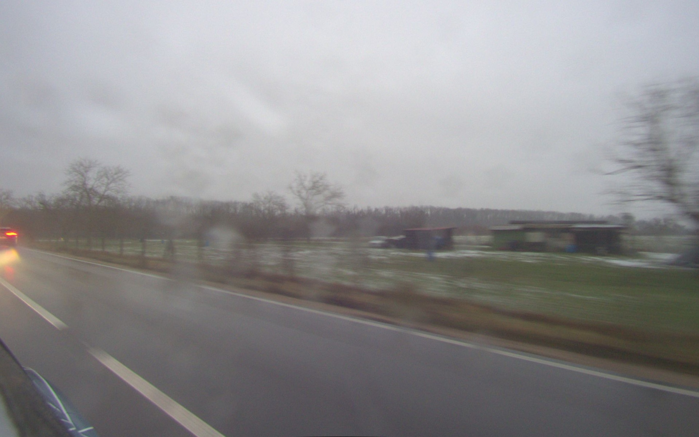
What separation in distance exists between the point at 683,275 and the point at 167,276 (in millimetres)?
24645

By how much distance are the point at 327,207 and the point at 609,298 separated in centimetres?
4332

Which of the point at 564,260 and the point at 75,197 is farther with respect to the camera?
the point at 75,197

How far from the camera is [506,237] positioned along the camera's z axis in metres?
36.3

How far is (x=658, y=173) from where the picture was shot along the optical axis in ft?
66.6

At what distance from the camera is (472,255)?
3224 centimetres

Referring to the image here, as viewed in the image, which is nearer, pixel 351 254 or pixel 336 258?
pixel 336 258

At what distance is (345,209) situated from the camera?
57.4 m

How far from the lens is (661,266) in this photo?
2332 cm

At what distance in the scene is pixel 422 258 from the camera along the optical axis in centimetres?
2986

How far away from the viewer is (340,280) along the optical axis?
1646 cm

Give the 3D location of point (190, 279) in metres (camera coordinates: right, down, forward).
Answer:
(-5.06, 2.00, 11.98)

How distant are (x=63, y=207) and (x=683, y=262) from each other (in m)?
72.4

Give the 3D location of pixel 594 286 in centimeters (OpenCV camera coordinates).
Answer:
(1044, 280, 1515)

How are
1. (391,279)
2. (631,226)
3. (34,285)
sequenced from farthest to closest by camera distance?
1. (631,226)
2. (391,279)
3. (34,285)

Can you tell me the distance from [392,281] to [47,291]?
1200cm

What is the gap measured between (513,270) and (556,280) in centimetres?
375

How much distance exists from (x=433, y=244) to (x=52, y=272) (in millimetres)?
30975

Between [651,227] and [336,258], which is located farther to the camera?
[336,258]

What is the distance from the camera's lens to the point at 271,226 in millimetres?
69279

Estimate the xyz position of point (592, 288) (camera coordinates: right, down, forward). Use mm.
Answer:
(10048, 2806, 14667)

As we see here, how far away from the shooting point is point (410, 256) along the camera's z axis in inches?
1261

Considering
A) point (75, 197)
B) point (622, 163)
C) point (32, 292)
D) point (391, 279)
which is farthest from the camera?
point (75, 197)
